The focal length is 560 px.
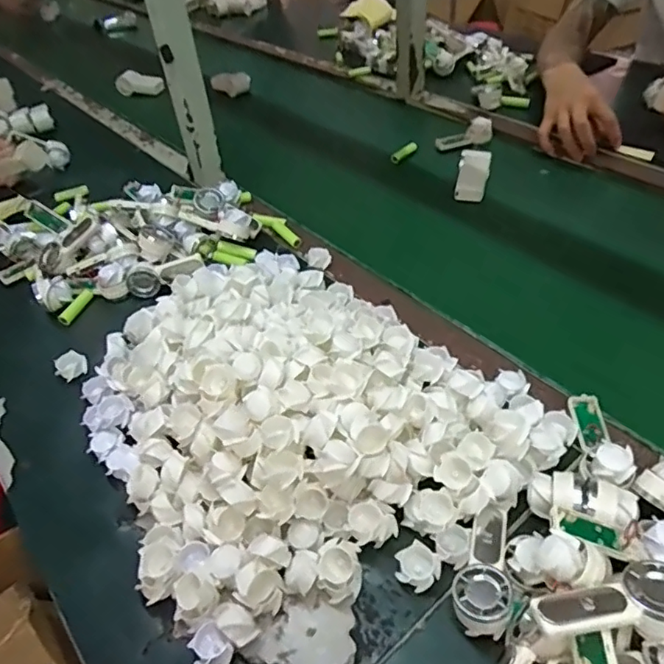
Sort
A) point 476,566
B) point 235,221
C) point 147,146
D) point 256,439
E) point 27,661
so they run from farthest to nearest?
point 147,146 > point 27,661 > point 235,221 > point 256,439 > point 476,566

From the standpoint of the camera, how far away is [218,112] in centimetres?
120.2

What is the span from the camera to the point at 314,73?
1269 mm

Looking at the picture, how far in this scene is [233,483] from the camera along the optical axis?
432mm

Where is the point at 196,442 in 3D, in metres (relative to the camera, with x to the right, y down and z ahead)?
(-0.113, 0.093, 0.470)

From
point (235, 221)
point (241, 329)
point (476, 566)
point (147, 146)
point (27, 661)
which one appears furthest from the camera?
point (147, 146)

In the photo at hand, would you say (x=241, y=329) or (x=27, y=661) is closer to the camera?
(x=241, y=329)

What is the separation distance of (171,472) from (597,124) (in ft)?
2.48

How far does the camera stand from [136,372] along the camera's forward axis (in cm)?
52.7

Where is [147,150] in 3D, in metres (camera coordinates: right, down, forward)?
(-0.330, -0.325, 1.008)

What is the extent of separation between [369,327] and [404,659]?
0.888ft

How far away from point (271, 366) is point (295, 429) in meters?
0.06

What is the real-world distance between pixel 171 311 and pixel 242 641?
0.31 m

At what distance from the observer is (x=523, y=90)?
3.350 feet

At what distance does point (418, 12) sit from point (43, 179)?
69.4 centimetres

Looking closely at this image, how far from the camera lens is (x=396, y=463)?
0.43 m

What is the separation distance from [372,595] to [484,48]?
1.09 metres

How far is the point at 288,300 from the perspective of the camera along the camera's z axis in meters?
0.59

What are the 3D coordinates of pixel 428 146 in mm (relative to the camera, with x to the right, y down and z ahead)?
(156, -302, 913)

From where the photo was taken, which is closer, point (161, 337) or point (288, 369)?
point (288, 369)

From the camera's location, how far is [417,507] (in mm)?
430

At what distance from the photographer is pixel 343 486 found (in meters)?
0.45

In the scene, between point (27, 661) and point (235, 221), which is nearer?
point (235, 221)
